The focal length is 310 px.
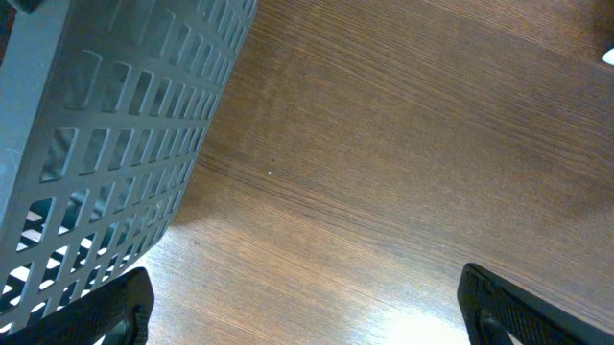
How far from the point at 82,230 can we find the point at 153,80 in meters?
0.101

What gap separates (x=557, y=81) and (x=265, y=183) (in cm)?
34.6

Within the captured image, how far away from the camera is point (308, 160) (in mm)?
368

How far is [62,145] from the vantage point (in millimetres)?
138

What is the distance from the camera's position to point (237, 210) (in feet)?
1.252

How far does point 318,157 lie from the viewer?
0.367m

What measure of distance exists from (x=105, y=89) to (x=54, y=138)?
0.032 meters

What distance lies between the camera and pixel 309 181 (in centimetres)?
37.1

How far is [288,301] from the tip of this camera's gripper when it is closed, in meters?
0.319

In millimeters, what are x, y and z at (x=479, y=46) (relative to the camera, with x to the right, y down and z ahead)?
(189, -140, 340)

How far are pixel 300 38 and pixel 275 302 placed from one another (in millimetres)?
319

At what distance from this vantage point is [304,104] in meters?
0.362

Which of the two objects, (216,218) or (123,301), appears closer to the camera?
(123,301)

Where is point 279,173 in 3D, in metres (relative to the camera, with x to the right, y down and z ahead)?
(-0.034, 0.000, 0.373)

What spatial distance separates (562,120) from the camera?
1.116 ft

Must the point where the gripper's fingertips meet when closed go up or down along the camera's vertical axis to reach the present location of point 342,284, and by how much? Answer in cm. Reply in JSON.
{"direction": "down", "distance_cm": 10.1}

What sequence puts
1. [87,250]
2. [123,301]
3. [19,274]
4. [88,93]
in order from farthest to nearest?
[87,250] > [19,274] > [88,93] > [123,301]

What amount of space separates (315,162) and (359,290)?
6.52 inches

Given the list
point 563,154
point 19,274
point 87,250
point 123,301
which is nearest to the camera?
point 123,301

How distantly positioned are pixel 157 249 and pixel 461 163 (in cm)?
38.5

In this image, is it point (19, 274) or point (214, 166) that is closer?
point (19, 274)

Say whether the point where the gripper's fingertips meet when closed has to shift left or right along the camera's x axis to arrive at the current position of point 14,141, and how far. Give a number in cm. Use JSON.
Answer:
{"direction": "left", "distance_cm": 10.9}

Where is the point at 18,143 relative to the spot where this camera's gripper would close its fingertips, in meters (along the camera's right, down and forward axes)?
(-0.108, -0.045, 0.020)

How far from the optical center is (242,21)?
0.313m

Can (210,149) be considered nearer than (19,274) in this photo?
No

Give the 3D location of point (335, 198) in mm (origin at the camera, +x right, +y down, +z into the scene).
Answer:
(32, 30, 370)

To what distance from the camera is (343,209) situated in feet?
1.215
